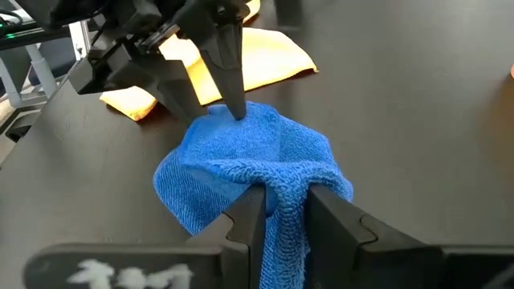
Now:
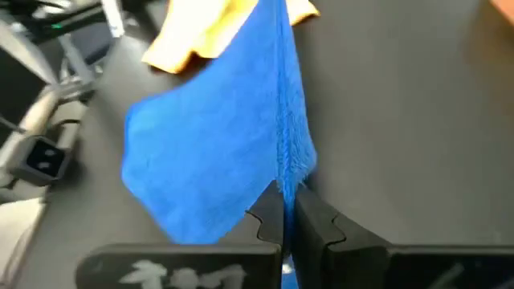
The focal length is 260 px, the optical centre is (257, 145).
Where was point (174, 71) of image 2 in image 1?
[134, 118]
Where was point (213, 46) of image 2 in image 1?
hidden
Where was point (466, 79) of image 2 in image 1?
[504, 187]
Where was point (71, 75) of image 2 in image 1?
[33, 85]
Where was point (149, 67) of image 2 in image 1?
[108, 105]
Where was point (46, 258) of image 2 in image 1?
out of view
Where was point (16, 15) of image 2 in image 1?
out of view
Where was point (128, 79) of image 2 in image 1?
[78, 117]
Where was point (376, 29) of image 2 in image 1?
[385, 100]
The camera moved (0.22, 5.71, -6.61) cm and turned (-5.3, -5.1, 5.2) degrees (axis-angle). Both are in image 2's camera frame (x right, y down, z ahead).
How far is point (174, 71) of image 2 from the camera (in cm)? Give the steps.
In image 1: (134, 118)
Lens distortion: small
Without the rotation = (134, 118) rotated by (5.3, 5.1, -5.2) degrees = (157, 105)
Shift in y = 105 - 71 = 34 px
Pixels from centre = 105 - 145 = -40 px
Depth = (focal length * move down - pixels from centre * move ahead) / shift = (260 * 5.71 - (-40) * (-6.61)) / 34 = (1484.6 - 264.4) / 34 = 1220.2 / 34 = 35.9 cm
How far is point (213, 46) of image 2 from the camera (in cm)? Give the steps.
In image 1: hidden, so can't triangulate
Depth ≈ 36.4 cm
